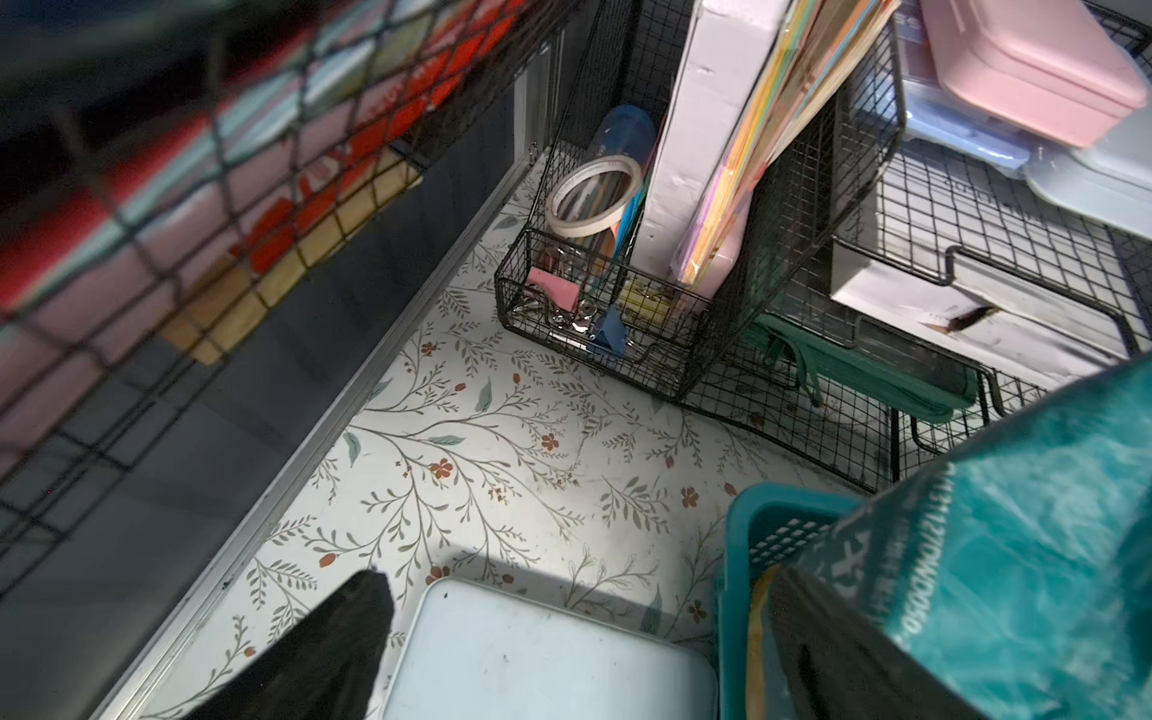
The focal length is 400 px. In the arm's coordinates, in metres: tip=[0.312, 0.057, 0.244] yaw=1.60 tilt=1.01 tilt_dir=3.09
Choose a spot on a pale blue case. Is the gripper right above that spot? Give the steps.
Pale blue case: at (549, 654)
Where the gripper would land: (535, 606)
Offset right in the image ≈ 0.011 m
Offset up in the image ≈ -0.025 m
Image right, in the arm's axes = (cos(yaw), sin(yaw)) = (cos(1.60), sin(1.60)) = (-0.029, 1.000)
Image up, in the arm's axes = (-sin(yaw), cos(yaw)) = (-1.000, -0.029)
Move = offset right × image right + offset up × image up = 0.011 × (-0.029, 1.000) + (-0.025) × (-1.000, -0.029) = (0.025, 0.012) m
Target = tip + move = (0.312, 0.057) + (0.025, 0.012) = (0.337, 0.069) m
Length of the move = √(0.025² + 0.012²) = 0.028 m
Lined up (within 0.02 m)? 0.028 ≥ 0.02, so no
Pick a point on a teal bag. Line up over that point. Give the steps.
Teal bag: at (1028, 529)
Where the gripper would land: (535, 606)
Offset right in the image ≈ 0.122 m
Offset up in the image ≈ 0.013 m
Image right, in the arm's axes = (cos(yaw), sin(yaw)) = (cos(1.60), sin(1.60)) = (-0.029, 1.000)
Image up, in the arm's axes = (-sin(yaw), cos(yaw)) = (-1.000, -0.029)
Move = offset right × image right + offset up × image up = 0.122 × (-0.029, 1.000) + 0.013 × (-1.000, -0.029) = (-0.017, 0.122) m
Target = tip + move = (0.312, 0.057) + (-0.017, 0.122) = (0.295, 0.179) m
Length of the move = √((-0.017)² + 0.122²) = 0.123 m
Lined up before moving (within 0.02 m)? 0.123 ≥ 0.02, so no
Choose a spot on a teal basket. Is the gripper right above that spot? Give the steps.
Teal basket: at (743, 518)
Where the gripper would land: (535, 606)
Offset right in the image ≈ 0.118 m
Offset up in the image ≈ 0.042 m
Image right, in the arm's axes = (cos(yaw), sin(yaw)) = (cos(1.60), sin(1.60)) = (-0.029, 1.000)
Image up, in the arm's axes = (-sin(yaw), cos(yaw)) = (-1.000, -0.029)
Move = offset right × image right + offset up × image up = 0.118 × (-0.029, 1.000) + 0.042 × (-1.000, -0.029) = (-0.045, 0.117) m
Target = tip + move = (0.312, 0.057) + (-0.045, 0.117) = (0.267, 0.174) m
Length of the move = √((-0.045)² + 0.117²) = 0.125 m
Lined up (within 0.02 m)? 0.125 ≥ 0.02, so no
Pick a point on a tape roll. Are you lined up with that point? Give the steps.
Tape roll: at (596, 197)
Where the gripper would land: (535, 606)
Offset right in the image ≈ 0.039 m
Offset up in the image ≈ 0.310 m
Image right, in the arm's axes = (cos(yaw), sin(yaw)) = (cos(1.60), sin(1.60)) = (-0.029, 1.000)
Image up, in the arm's axes = (-sin(yaw), cos(yaw)) = (-1.000, -0.029)
Move = offset right × image right + offset up × image up = 0.039 × (-0.029, 1.000) + 0.310 × (-1.000, -0.029) = (-0.311, 0.030) m
Target = tip + move = (0.312, 0.057) + (-0.311, 0.030) = (0.001, 0.087) m
Length of the move = √((-0.311)² + 0.030²) = 0.312 m
Lined up (within 0.02 m)? 0.312 ≥ 0.02, so no
